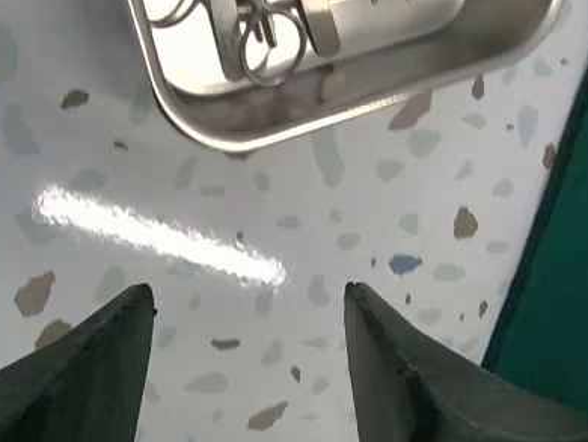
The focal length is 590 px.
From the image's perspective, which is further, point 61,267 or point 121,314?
point 61,267

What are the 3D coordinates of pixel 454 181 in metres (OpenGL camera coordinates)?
(0.078, 0.019, -0.286)

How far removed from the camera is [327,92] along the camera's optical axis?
0.21 metres

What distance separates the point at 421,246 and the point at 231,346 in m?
0.10

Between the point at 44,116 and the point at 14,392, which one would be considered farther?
the point at 44,116

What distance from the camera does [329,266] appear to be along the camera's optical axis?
0.28 metres

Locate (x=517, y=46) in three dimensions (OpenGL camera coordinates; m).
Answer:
(0.083, 0.065, -0.216)

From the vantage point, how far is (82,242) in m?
0.22

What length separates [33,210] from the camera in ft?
0.70

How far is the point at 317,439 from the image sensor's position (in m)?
0.32

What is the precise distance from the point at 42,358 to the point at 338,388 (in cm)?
22.9

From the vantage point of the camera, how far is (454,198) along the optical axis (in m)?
0.29

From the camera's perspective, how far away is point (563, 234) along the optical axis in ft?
1.08

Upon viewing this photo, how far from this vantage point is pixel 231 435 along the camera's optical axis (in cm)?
29.2

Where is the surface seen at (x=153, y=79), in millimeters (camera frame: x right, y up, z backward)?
(-42, 42, -171)

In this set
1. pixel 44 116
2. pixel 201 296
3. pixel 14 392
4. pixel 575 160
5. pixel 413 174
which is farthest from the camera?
pixel 575 160

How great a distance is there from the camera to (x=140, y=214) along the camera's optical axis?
229 mm

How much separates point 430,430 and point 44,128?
17.5 centimetres

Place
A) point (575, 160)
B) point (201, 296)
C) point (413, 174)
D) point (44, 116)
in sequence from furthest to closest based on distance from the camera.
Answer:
point (575, 160) → point (413, 174) → point (201, 296) → point (44, 116)

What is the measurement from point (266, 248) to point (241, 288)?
2.1 centimetres

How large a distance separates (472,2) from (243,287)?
0.514ft

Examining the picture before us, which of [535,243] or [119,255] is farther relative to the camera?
[535,243]

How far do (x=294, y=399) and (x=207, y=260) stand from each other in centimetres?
9.6
